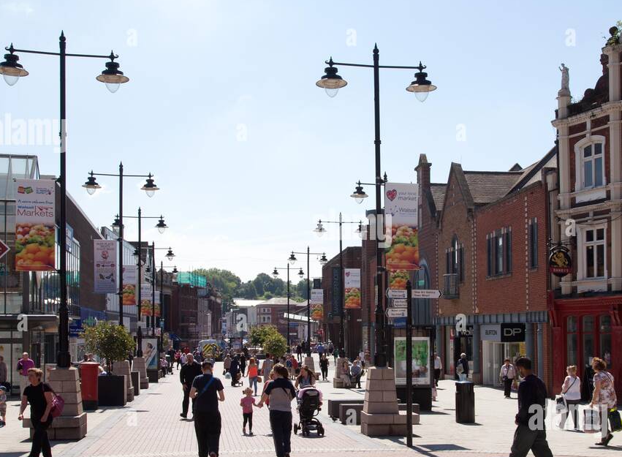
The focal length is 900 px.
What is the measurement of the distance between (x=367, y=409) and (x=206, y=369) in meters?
4.56

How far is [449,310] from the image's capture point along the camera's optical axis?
159 feet

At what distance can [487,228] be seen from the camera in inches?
1658

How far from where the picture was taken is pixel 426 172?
54.6 m

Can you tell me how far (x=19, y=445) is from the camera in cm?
1743

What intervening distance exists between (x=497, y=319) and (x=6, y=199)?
70.4ft

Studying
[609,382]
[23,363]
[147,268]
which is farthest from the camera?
[147,268]

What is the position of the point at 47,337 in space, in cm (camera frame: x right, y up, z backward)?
(-1306, -541, -4519)

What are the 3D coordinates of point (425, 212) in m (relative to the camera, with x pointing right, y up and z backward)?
(6.90, 0.96, -54.03)

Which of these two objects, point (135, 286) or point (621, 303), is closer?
point (621, 303)

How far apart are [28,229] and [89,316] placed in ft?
169

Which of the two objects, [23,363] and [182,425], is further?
[23,363]

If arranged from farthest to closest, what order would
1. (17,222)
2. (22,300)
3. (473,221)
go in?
(473,221) → (22,300) → (17,222)

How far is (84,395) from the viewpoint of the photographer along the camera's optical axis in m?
27.9

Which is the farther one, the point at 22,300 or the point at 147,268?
the point at 147,268

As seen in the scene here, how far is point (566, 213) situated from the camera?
3231 cm

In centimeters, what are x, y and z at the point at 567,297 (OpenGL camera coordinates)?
(936, -250, -3247)

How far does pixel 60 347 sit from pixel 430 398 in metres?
11.7

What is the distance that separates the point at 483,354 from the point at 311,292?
25310mm

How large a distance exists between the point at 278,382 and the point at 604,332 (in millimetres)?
18745

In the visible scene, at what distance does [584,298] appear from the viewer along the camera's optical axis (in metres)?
31.1

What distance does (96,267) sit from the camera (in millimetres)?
36177

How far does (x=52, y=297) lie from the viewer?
45.5 meters
